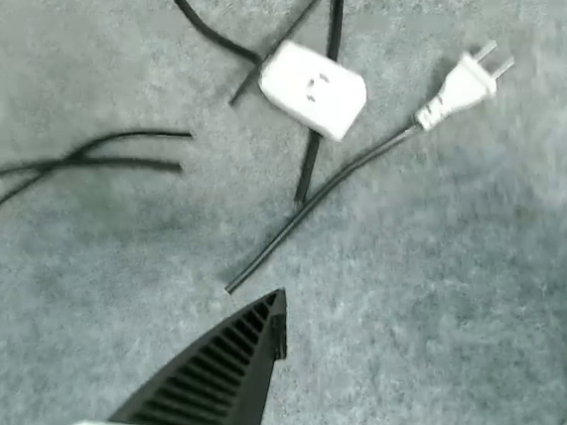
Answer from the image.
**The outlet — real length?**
Judging from the image, the outlet is about 5.2 cm long.

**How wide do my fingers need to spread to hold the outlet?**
The width of the outlet is 3.2 cm.

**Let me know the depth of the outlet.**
Along the camera's viewing axis, the outlet is 21.9 cm out.

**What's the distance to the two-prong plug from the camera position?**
The scene depth at the two-prong plug is 22.0 cm.

